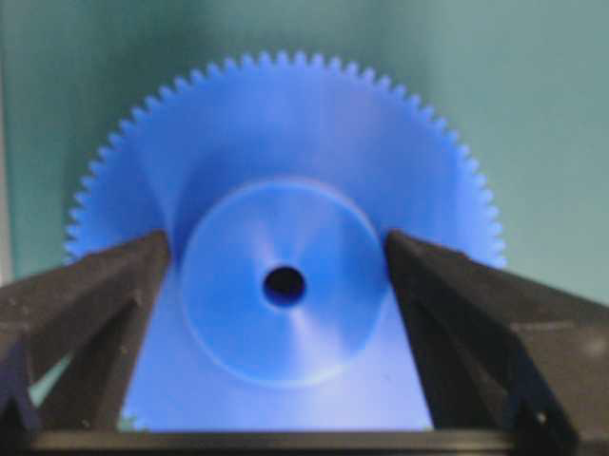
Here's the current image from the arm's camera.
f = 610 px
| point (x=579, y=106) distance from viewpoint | 17.1 cm |
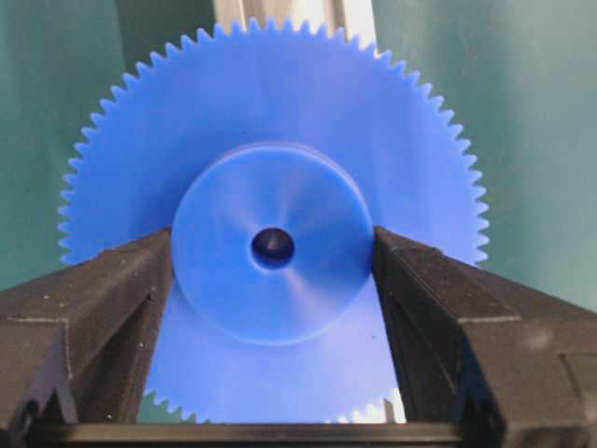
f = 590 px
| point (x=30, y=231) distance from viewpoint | 25.3 cm |
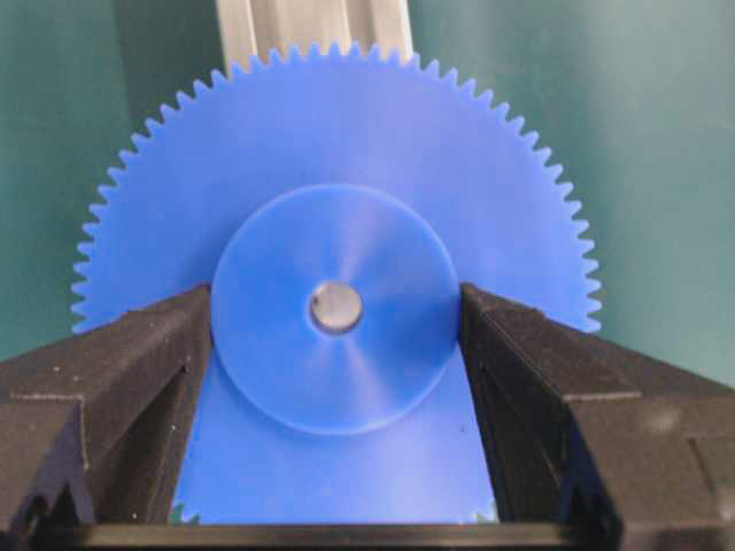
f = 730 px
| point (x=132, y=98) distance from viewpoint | 25.0 cm |
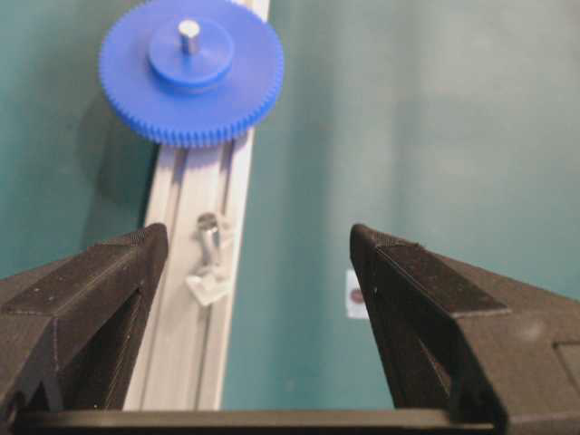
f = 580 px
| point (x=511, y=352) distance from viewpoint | 9.0 cm |
